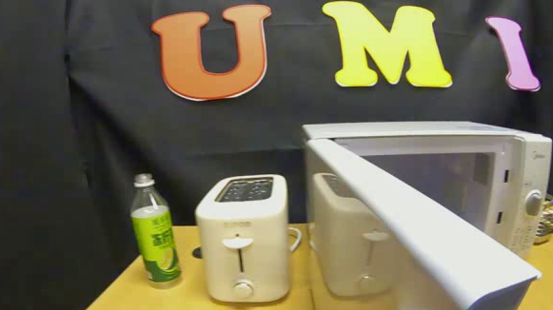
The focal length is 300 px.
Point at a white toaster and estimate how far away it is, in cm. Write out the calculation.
Pixel: (244, 205)
Endpoints: (200, 240), (287, 237)
Size in the image = sqrt((287 - 200)**2 + (240 - 237)**2) = 87 px
True size ~ 11.3 cm
Distance = focal length * true size / size in the image = 300 * 11.3 / 87 = 39.0 cm
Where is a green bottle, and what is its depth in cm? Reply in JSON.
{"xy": [151, 210], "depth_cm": 43.3}
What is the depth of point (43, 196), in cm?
62.0
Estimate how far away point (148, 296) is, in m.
0.443
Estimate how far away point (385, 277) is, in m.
0.136
